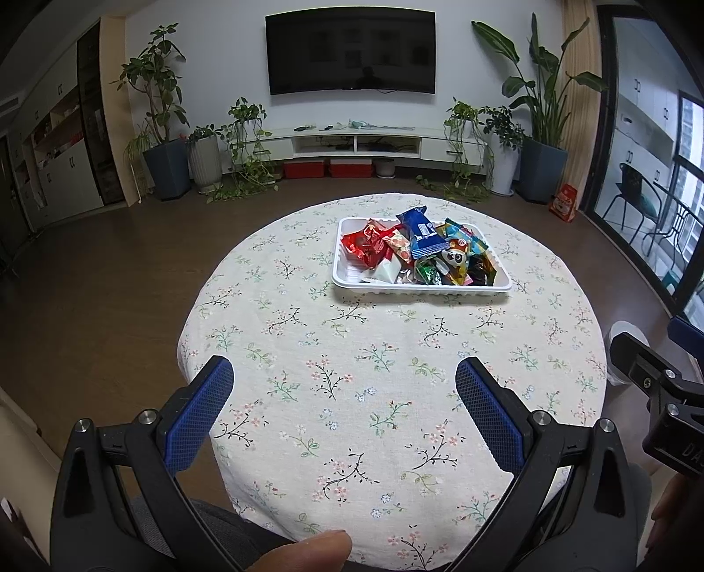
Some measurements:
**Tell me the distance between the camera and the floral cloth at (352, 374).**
268 mm.

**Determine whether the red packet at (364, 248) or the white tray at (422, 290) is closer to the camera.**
The white tray.

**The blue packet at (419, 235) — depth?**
372 mm.

